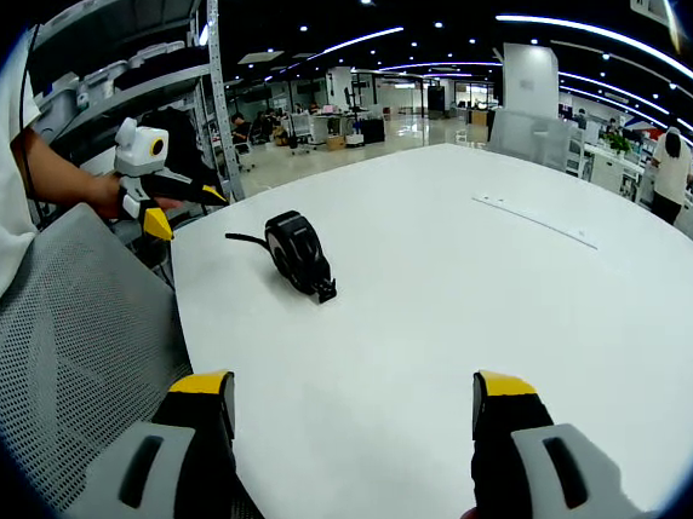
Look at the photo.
Question: how far is it the tape measure @ (297, 251) to point (305, 155)
Answer: about 468.7 cm

Question: What's the additional depth of point (384, 35) compared with point (286, 409)?
Answer: about 388.9 cm

Question: Determine whether the tape measure @ (297, 251) is located at a distance greater than 20 cm from the camera.
Answer: yes

Question: Need to know if point (305, 155) is further from the camera than point (193, 136).
Answer: yes

Question: Point (265, 248) from point (267, 80), distance?
Answer: about 687.3 cm

Question: Which is nearer in depth, point (154, 344) or point (265, 248)?
Answer: point (154, 344)

